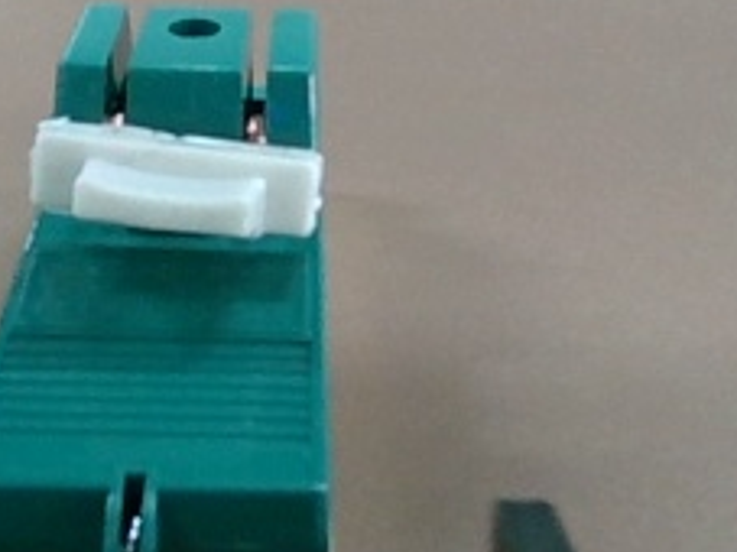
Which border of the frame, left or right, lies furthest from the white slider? right
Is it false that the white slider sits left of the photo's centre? no
